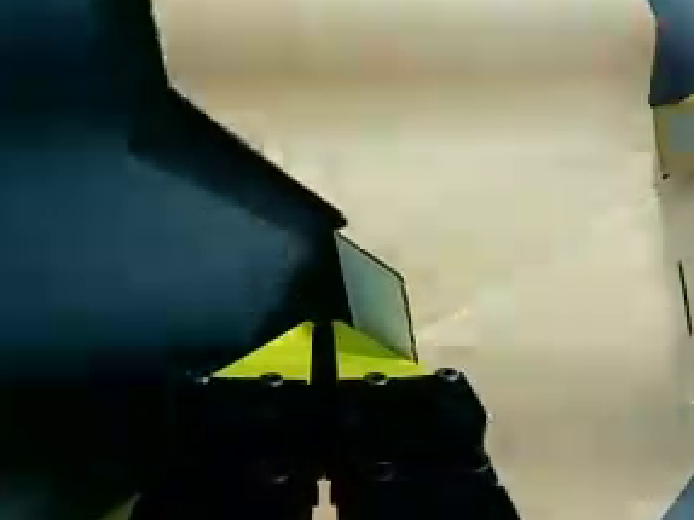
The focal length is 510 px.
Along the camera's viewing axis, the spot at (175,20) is 11.0cm out.
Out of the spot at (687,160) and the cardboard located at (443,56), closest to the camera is the cardboard located at (443,56).
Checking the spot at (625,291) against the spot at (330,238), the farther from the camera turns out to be the spot at (625,291).
